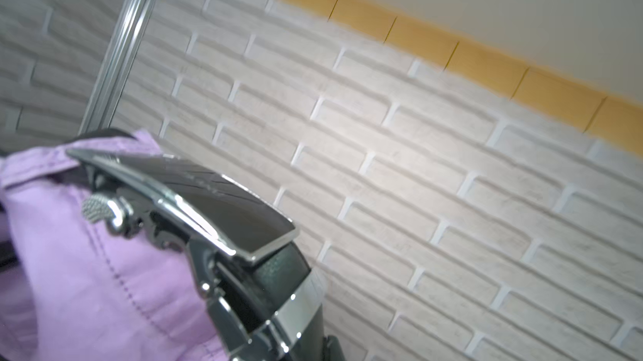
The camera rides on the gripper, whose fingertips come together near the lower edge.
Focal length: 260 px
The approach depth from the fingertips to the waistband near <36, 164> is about 3.6 cm.
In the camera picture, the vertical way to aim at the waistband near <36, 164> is up.
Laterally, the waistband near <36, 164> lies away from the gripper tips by 11.5 cm left.
